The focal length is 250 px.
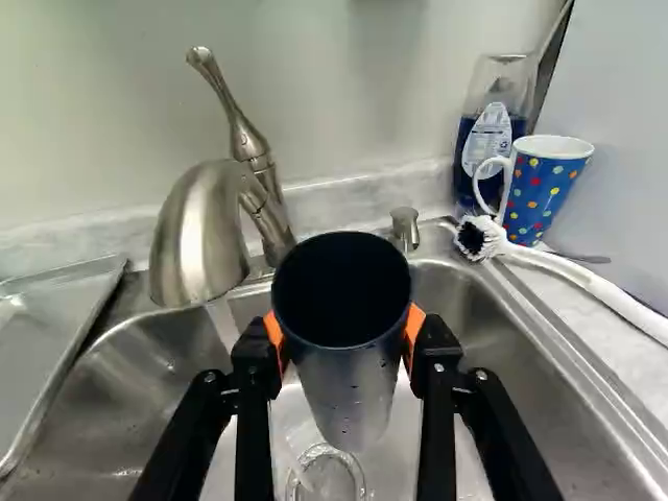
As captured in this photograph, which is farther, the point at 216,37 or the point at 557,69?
the point at 557,69

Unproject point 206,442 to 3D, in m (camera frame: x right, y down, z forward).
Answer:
(-0.059, 0.077, 0.105)

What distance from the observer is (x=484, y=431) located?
0.108 metres

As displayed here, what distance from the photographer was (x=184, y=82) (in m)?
0.313

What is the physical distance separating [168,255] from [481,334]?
0.378m

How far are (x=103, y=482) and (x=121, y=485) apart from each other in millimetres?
27

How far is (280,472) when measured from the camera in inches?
14.34

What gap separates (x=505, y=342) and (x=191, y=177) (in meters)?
0.367

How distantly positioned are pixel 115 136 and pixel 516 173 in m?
0.541

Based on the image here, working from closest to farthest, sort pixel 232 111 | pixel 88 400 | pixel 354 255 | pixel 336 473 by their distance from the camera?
pixel 354 255 → pixel 232 111 → pixel 88 400 → pixel 336 473

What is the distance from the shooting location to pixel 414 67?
13.77 inches

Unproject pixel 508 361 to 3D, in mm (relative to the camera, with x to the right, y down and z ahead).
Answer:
(204, 126, 307)

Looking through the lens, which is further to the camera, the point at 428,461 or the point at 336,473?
the point at 336,473

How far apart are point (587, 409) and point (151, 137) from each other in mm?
591

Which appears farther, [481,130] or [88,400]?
[481,130]

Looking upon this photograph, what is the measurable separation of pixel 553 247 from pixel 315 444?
1.550 feet

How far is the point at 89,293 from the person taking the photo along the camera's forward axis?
388 mm

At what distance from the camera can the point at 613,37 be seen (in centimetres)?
25.2

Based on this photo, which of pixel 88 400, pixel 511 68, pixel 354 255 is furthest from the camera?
pixel 511 68

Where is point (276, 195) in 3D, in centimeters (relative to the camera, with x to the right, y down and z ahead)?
(-8.6, -8.1, 31.1)

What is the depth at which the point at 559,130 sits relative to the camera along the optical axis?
33.7 cm

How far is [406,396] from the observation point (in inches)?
16.31

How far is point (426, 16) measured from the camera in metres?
0.315
